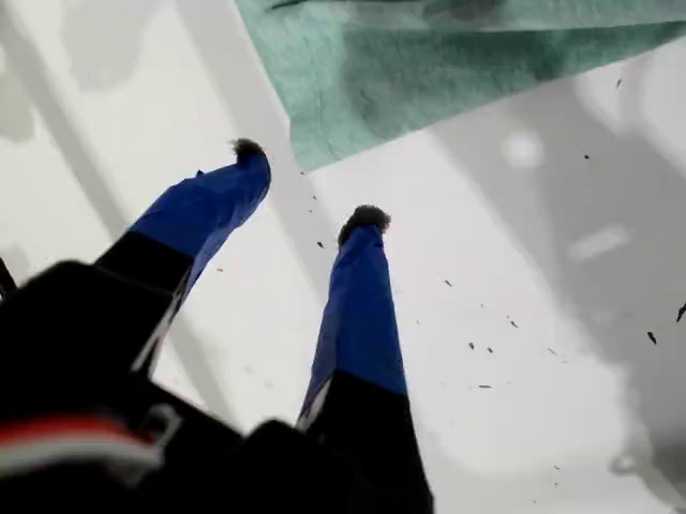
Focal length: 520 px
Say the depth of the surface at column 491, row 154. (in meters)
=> 0.201
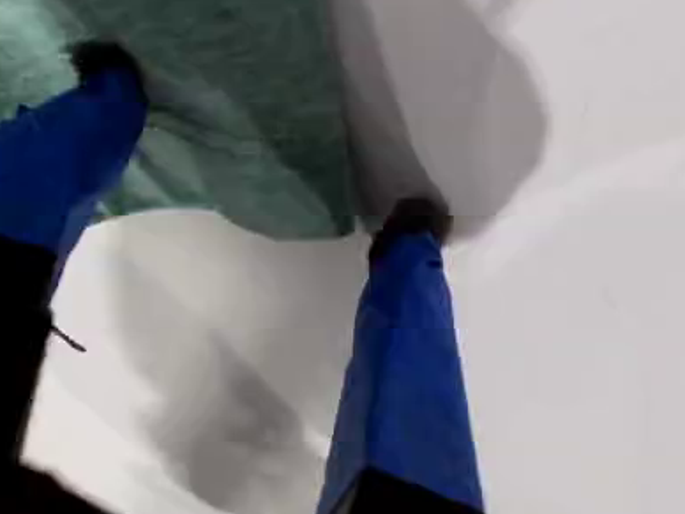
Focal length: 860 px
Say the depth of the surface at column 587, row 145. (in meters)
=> 0.141
